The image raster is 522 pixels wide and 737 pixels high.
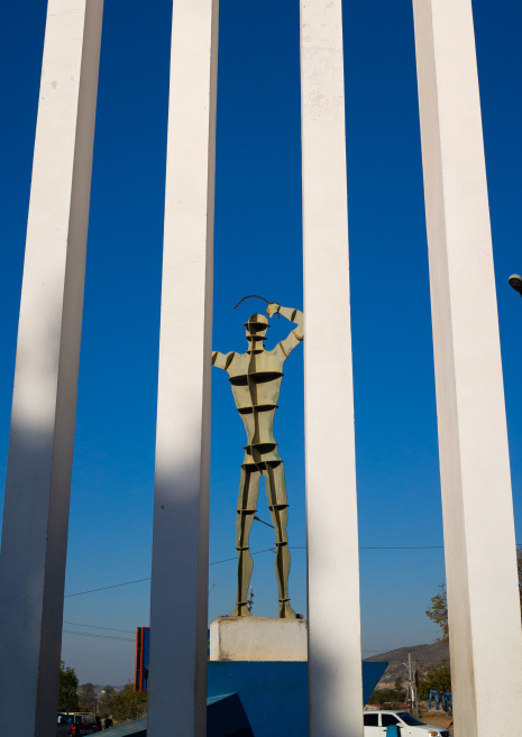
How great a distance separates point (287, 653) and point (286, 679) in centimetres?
34

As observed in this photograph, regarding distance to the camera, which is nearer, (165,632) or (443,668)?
(165,632)

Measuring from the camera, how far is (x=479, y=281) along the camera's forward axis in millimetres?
5189

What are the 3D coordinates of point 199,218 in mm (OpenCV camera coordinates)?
(-446, -1087, 5698)

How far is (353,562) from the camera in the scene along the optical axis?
16.0ft

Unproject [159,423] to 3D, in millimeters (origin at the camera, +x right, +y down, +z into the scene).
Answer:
(-674, 367, 5280)

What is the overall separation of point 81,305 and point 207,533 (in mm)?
2002

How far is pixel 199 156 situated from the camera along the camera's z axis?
5851mm

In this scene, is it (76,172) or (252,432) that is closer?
(76,172)

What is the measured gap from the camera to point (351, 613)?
15.7ft

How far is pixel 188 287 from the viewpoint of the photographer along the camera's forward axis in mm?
5564

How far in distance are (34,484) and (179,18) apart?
3.83 m

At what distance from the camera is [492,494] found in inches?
189

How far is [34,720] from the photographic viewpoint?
15.6 feet

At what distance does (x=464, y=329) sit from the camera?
5076mm

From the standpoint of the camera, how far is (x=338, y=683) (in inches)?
185

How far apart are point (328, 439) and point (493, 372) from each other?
3.69 ft

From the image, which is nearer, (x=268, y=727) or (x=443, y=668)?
(x=268, y=727)

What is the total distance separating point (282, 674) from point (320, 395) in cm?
419

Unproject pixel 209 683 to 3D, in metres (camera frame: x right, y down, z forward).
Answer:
(-0.53, 3.21, 8.10)

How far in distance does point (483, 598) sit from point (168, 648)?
191 centimetres

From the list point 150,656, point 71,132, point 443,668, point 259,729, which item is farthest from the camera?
point 443,668

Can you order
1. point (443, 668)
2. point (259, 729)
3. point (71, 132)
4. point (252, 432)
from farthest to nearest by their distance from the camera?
point (443, 668), point (252, 432), point (259, 729), point (71, 132)
